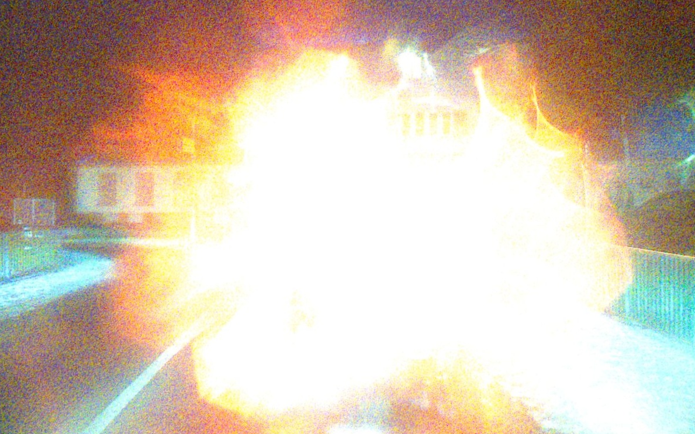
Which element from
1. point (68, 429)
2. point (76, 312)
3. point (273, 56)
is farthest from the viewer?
point (273, 56)

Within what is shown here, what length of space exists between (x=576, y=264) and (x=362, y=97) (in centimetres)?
4008

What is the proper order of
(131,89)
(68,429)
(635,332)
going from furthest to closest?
(131,89), (635,332), (68,429)

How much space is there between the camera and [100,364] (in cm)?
922

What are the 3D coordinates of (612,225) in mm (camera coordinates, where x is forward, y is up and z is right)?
(20000, -177, 5602)

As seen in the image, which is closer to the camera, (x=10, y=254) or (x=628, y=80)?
(x=10, y=254)

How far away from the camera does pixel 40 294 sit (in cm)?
1586

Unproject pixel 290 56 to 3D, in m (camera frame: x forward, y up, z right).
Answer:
(54.56, 8.83, -3.28)

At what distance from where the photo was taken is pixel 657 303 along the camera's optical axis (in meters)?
10.5

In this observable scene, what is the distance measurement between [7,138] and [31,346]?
61950 mm

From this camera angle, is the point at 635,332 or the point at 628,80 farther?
the point at 628,80

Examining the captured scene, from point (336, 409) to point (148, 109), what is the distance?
6804 centimetres

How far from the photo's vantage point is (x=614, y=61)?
1683 cm

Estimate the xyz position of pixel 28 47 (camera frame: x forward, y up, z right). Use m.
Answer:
(75.87, 13.09, -25.72)

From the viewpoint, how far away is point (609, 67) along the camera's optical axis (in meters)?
16.9

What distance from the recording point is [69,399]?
754 centimetres

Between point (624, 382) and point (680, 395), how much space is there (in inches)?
21.2

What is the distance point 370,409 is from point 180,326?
4968mm

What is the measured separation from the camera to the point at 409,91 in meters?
53.4

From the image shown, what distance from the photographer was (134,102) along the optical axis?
73451 mm

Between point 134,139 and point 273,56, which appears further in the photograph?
point 134,139

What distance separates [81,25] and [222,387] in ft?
248

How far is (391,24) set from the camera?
183ft
